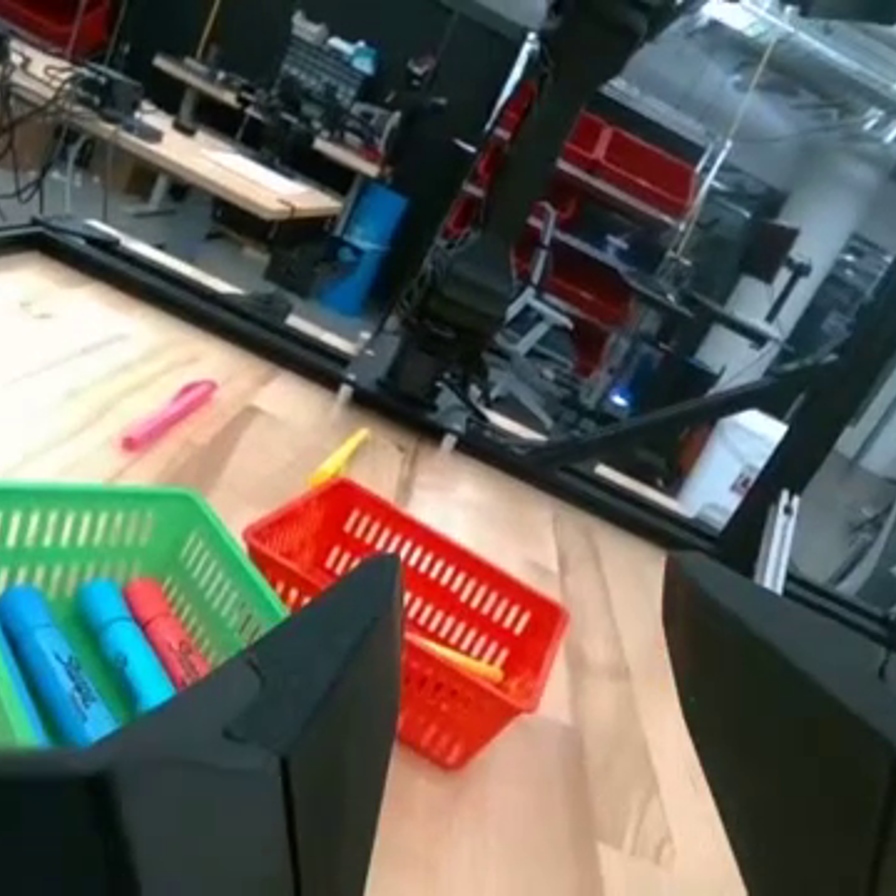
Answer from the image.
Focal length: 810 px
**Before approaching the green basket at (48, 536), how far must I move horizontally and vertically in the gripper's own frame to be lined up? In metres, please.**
Left by 0.183 m / down by 0.089 m.

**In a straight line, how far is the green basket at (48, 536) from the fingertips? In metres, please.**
0.287 m.

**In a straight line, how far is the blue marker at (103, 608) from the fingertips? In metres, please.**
0.280 m.

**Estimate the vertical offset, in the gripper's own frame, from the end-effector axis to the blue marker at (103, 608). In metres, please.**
Down by 0.119 m.

